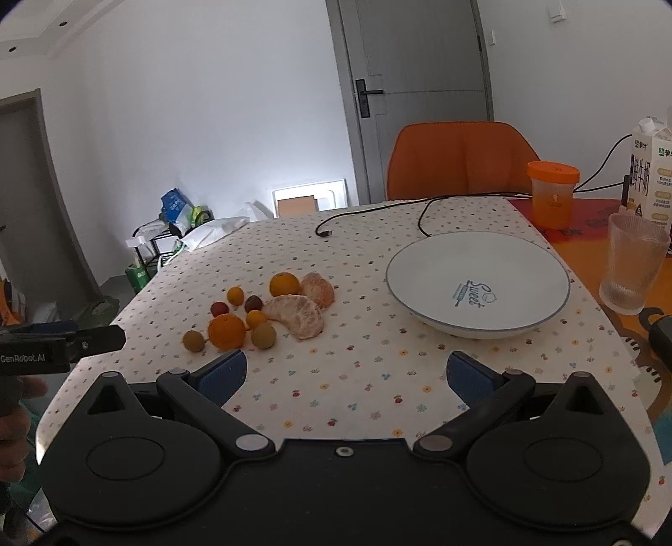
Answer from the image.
Point (468,322) and the orange-lidded cup at (552,193): how much farther off is the second one? (in centimetres) No need to be exact.
Answer:
14 cm
How much extra depth does point (118,263) have over the empty white bowl at (437,269)? (in centimetres) No need to be exact.
Answer:
186 cm
How far away does point (171,312) sit from the point where this was shot? (in centimetres) No need to be exact.
Answer:
42 cm
From the camera's viewpoint, is point (360,379) closer in than point (519,272)? Yes or no?
Answer:
yes
Give me the depth of point (503,368). (in centimetres) No need to be exact.
Answer:
24 cm
